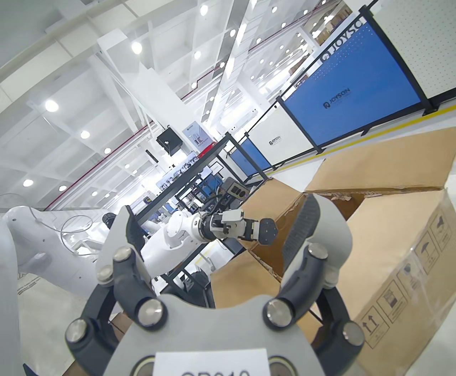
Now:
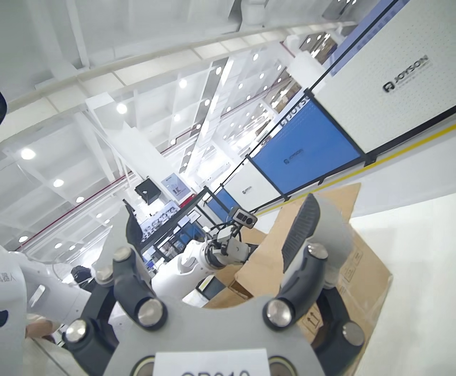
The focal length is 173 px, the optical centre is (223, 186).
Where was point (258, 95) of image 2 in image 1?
[296, 22]
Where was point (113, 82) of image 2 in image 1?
[124, 15]
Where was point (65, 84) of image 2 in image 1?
[75, 24]
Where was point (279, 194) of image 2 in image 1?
[311, 146]
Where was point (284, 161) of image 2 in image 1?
[324, 105]
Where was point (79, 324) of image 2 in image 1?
on the gripper
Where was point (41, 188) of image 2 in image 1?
[70, 140]
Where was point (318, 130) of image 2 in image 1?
[372, 65]
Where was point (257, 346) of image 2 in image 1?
on the gripper
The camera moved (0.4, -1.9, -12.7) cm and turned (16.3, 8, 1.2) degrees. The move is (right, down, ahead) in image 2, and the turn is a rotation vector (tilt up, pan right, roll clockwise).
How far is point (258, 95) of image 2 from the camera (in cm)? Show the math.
Match in image 1: (296, 22)
Lens distortion: too large to triangulate
Depth by eye ≈ 601.0 cm
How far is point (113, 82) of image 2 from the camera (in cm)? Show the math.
Match in image 1: (124, 15)
Lens distortion: too large to triangulate
Depth by eye ≈ 291.6 cm
